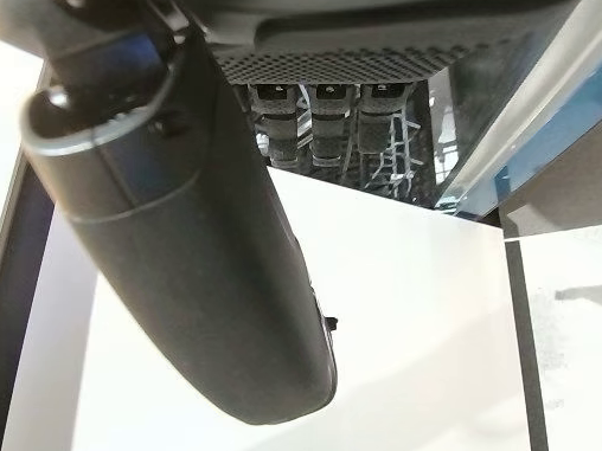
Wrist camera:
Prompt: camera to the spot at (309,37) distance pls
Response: 6.1 cm.

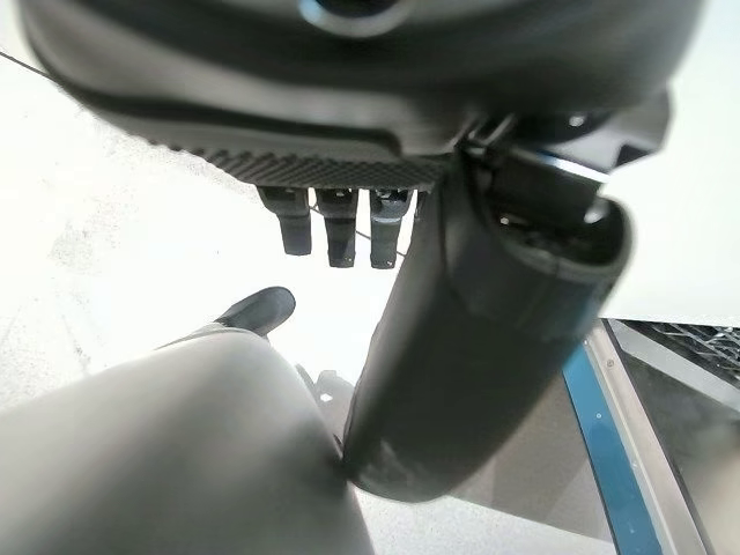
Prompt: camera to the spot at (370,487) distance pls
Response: 10.1 cm.

